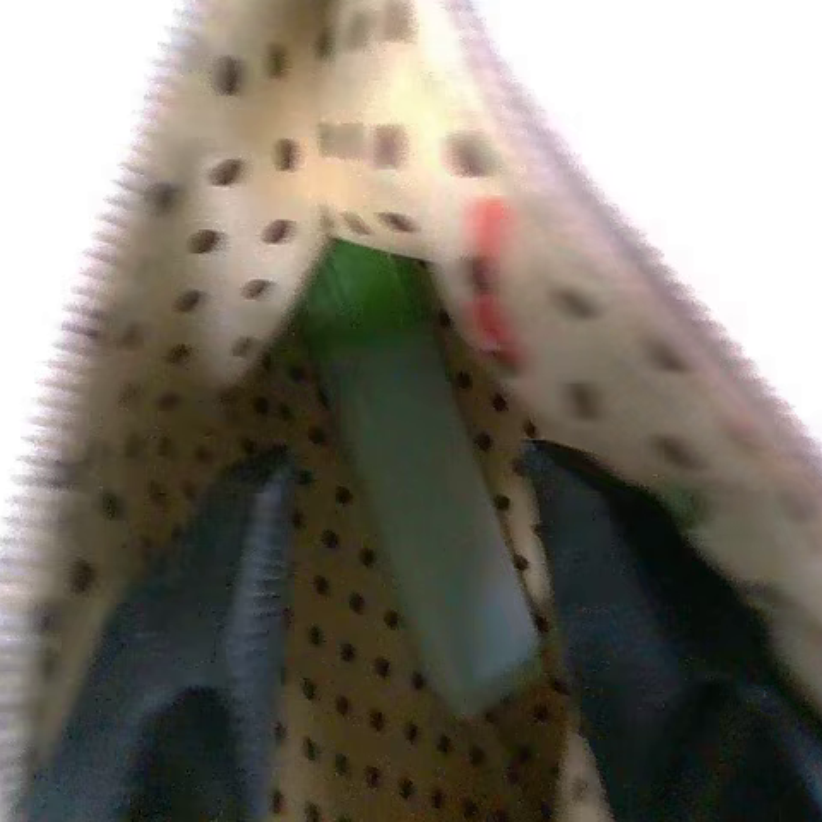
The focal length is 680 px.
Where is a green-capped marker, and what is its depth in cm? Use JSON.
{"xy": [365, 315], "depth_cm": 11.8}
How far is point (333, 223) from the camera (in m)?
0.099
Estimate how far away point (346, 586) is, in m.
0.121
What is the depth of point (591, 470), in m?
0.077
